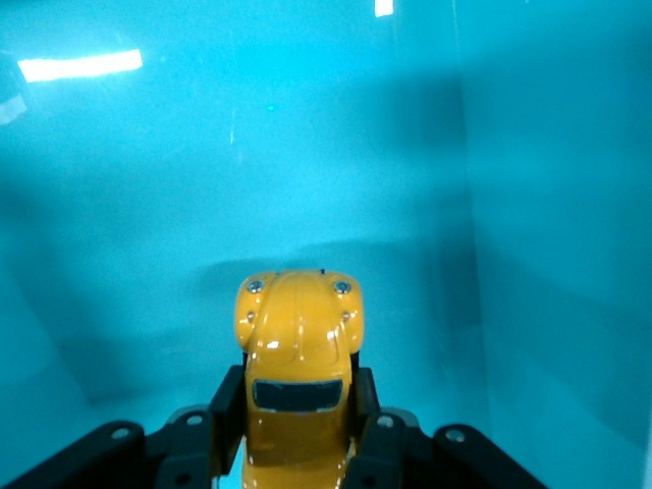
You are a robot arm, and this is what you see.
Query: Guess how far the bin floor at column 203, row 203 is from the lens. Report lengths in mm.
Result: ~177 mm
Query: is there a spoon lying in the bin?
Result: no, there isn't
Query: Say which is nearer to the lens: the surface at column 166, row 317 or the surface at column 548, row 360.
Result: the surface at column 548, row 360
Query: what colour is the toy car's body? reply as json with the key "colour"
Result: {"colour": "yellow"}
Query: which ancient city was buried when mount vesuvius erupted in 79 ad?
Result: pompeii was buried by the eruption of mount vesuvius in 79 ad.
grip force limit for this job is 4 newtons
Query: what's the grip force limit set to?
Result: 4 newtons
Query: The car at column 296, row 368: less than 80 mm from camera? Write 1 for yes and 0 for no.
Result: 0
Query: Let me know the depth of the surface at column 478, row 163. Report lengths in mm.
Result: ~174 mm
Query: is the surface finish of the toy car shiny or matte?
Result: shiny and glossy
